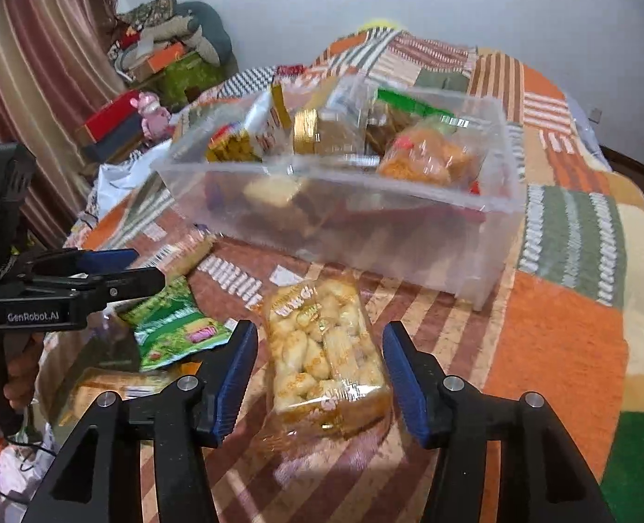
Who's closer to the camera, the surface at [388, 454] or the surface at [490, 121]? Answer in JSON. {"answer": "surface at [388, 454]"}
The surface at [325, 169] is how far from the camera, in cm? Answer in JSON. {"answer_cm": 13.4}
What is the Euclidean distance between the surface at [104, 389] and the surface at [383, 317], in cm? Answer in JSON. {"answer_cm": 18.8}
I'd like the distance from the camera to the surface at [425, 206]. Measure in cm. Answer in JSON. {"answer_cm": 11.9}
How far is the surface at [383, 317] from me, looking through this camera, in cm? Answer in JSON. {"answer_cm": 15.8}
When you look at this picture and think about how far things are from the camera, which would you say is nearer, the surface at [104, 389] or the surface at [240, 479]? Answer in JSON. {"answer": "surface at [240, 479]"}
Work out how far the surface at [325, 169] is from the surface at [425, 206]. Measure in cm. Answer in JSON. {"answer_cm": 5.1}
Between the surface at [240, 479] and the surface at [490, 121], how far is it, in cm? Answer in JSON. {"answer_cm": 28.0}
